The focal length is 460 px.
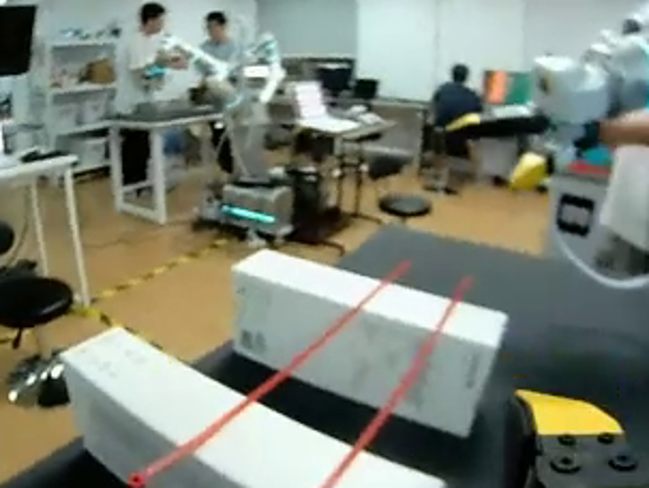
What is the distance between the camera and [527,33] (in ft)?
14.211

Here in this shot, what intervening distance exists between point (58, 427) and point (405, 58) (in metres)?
5.254

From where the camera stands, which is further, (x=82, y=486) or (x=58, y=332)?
(x=58, y=332)

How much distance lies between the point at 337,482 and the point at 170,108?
355.2 centimetres

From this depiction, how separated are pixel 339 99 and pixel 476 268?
489.4cm

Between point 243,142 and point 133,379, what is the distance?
2887 mm

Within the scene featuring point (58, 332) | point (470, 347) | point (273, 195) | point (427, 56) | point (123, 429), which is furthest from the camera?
point (427, 56)

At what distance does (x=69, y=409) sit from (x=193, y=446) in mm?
1440

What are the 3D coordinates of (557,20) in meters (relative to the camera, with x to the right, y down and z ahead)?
(2.686, -2.343, 4.096)

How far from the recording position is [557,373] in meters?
0.487

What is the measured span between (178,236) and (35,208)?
1.086 metres

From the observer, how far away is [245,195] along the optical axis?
2.860m

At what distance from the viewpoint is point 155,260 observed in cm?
258.3

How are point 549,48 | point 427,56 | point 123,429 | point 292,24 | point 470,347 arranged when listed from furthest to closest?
point 292,24 > point 427,56 > point 549,48 > point 470,347 > point 123,429

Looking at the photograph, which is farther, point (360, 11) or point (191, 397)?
point (360, 11)

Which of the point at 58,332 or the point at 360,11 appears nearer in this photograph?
the point at 58,332

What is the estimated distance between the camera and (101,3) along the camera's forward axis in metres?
4.143

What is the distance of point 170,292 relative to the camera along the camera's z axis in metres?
2.232

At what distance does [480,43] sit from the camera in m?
4.626

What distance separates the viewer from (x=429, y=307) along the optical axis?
418 millimetres

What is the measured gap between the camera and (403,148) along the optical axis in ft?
17.425

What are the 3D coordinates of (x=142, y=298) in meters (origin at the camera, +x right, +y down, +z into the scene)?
(-0.902, 0.287, 2.140)

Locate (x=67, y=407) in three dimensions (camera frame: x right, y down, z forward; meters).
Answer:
(-0.879, 0.607, 1.348)
